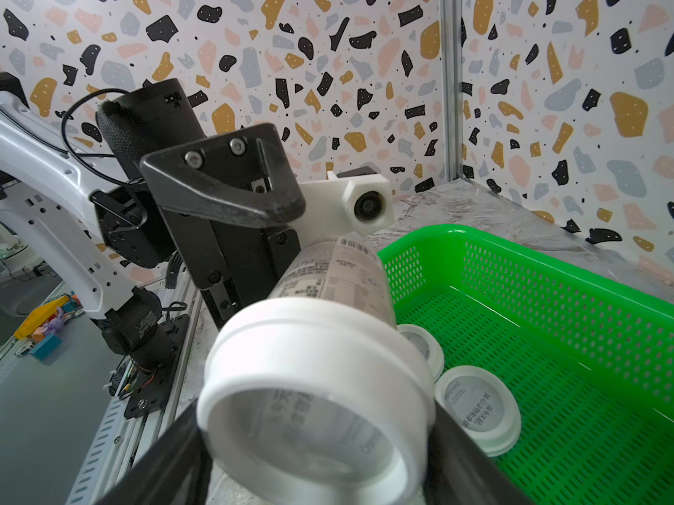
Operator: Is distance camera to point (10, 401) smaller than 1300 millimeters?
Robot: yes
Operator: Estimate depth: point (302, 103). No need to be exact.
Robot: 66 centimeters
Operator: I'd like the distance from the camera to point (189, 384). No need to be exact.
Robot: 46 centimeters
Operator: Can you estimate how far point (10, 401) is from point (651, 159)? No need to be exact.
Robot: 115 centimeters
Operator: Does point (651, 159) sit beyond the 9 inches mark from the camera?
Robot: yes
